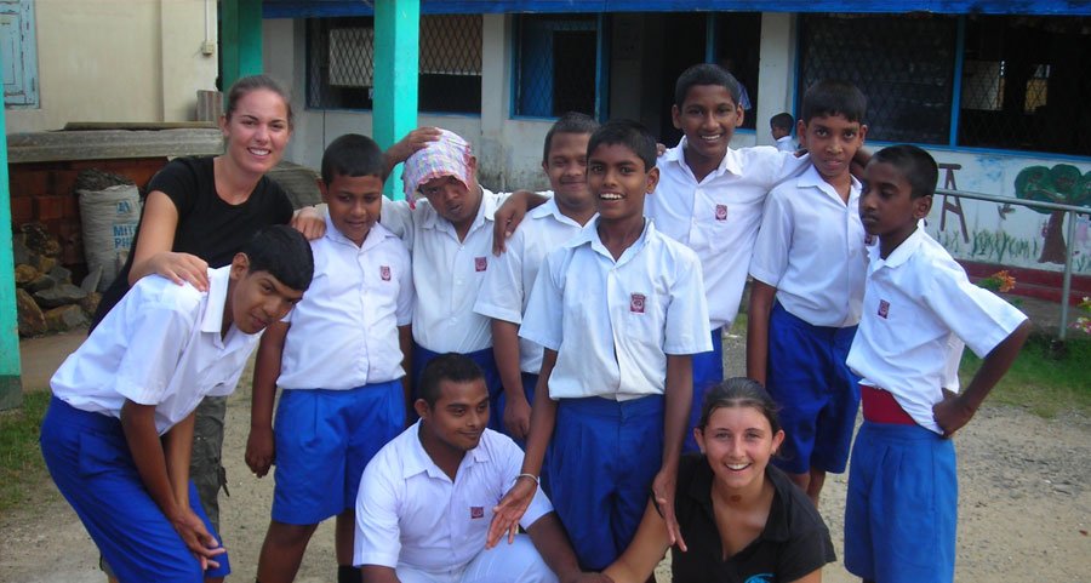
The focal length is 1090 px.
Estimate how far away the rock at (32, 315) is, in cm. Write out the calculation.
Edges: (22, 288), (25, 337)
Actual span: about 30.4 cm
Span in the image = sqrt((25 - 22)^2 + (337 - 288)^2) = 49 px
Depth = focal length * actual span / span in the image = 1090 * 30.4 / 49 = 676.2 cm
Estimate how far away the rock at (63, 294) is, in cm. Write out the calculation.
Edges: (36, 301), (86, 291)
Actual span: about 33.0 cm
Span in the image = sqrt((86 - 36)^2 + (301 - 291)^2) = 51 px
Depth = focal length * actual span / span in the image = 1090 * 33.0 / 51 = 705.3 cm
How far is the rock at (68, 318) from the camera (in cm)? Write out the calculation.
Edges: (45, 322), (85, 314)
Actual span: about 26.0 cm
Span in the image = sqrt((85 - 45)^2 + (322 - 314)^2) = 41 px
Depth = focal length * actual span / span in the image = 1090 * 26.0 / 41 = 691.2 cm
